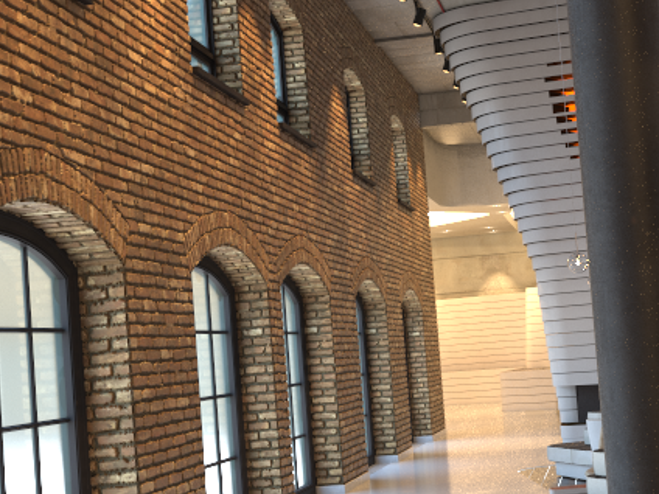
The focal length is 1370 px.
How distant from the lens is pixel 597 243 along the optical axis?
212 inches

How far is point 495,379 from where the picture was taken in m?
36.2

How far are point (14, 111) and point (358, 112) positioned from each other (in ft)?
39.0

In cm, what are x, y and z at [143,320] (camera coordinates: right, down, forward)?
(-124, 49, 915)

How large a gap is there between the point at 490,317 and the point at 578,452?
73.4 ft

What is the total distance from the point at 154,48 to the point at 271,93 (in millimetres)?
3552

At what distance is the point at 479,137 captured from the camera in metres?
30.4

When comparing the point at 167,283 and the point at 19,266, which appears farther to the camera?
the point at 167,283

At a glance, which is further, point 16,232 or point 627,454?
point 16,232

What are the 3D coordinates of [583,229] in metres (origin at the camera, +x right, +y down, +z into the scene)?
(3.40, -0.24, 18.26)

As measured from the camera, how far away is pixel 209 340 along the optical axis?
11903 mm

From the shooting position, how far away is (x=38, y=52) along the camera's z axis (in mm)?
7815

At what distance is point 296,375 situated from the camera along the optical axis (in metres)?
15.0

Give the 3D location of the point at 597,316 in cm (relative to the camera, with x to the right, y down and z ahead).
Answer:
(106, 27, 540)

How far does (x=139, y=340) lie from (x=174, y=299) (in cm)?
92

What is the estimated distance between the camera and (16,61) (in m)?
7.50

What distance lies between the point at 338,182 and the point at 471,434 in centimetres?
878

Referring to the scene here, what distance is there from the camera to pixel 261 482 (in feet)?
40.9

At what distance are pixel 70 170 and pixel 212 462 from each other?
4224mm

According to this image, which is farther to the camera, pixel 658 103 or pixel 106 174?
pixel 106 174

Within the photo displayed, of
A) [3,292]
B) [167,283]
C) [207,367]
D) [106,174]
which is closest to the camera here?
[3,292]

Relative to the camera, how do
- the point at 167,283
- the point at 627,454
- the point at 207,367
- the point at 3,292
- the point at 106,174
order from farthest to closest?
1. the point at 207,367
2. the point at 167,283
3. the point at 106,174
4. the point at 3,292
5. the point at 627,454

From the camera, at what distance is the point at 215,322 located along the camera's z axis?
39.8 ft
